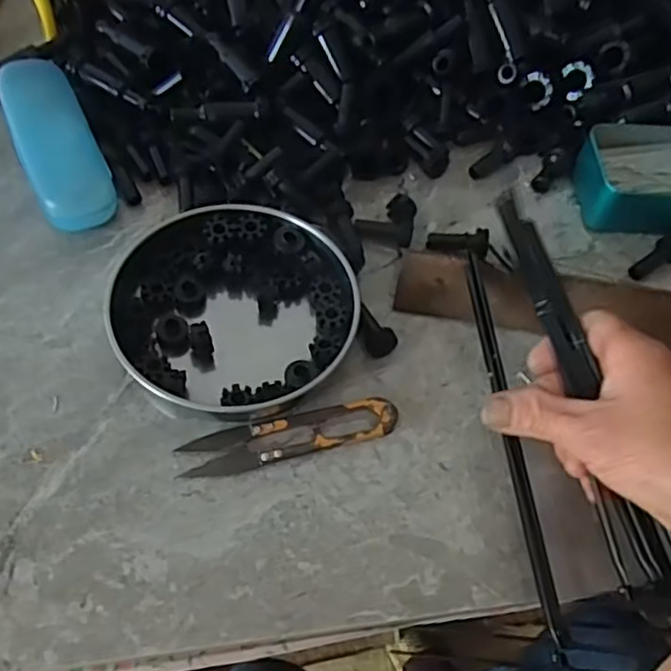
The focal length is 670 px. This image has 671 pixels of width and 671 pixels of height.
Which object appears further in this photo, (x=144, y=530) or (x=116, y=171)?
(x=116, y=171)

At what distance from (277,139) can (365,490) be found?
270mm

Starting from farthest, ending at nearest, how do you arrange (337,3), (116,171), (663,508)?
1. (337,3)
2. (116,171)
3. (663,508)

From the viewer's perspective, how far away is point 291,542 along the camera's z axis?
33.2 centimetres

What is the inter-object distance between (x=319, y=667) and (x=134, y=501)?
0.804 m

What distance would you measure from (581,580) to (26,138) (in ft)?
1.413

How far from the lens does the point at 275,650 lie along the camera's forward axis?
1.031ft

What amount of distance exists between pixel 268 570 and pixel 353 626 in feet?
0.159

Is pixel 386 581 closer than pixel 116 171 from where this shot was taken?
Yes

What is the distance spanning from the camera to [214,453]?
1.165ft

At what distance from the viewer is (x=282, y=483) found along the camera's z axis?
1.147ft

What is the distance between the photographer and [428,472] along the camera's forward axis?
0.361m

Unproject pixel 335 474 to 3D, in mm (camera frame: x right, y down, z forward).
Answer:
(0, 74, 355)

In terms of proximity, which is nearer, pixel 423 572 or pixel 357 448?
pixel 423 572

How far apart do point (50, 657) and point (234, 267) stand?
0.232m

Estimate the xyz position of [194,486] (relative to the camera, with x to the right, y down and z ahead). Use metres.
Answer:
(-0.074, 0.079, 0.344)

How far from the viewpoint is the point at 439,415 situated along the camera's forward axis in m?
0.380

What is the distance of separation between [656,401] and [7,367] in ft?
1.093

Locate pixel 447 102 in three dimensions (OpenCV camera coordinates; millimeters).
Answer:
(80, -168, 508)

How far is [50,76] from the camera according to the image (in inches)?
19.16

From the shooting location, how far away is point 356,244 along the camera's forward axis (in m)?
0.437

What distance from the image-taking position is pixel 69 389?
0.369 m

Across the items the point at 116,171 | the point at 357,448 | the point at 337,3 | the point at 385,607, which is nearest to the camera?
the point at 385,607
